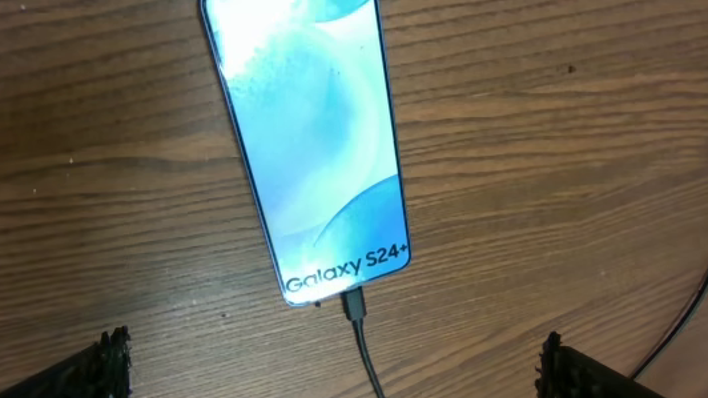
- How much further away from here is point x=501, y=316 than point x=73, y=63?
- 0.132 m
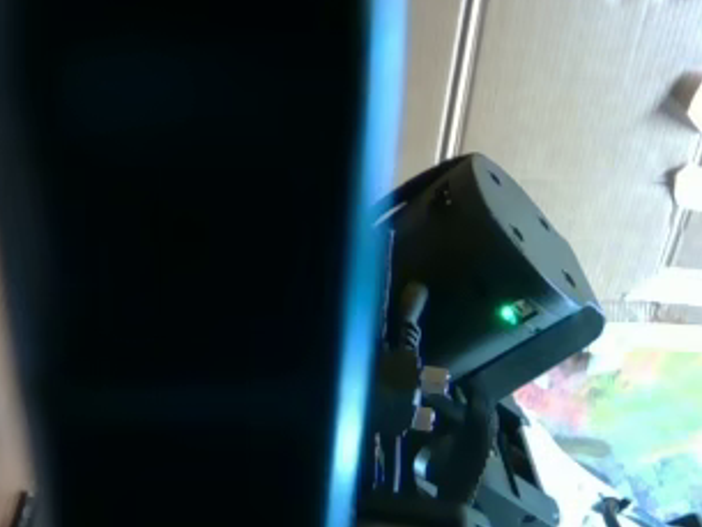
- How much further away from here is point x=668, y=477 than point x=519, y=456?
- 0.975 m
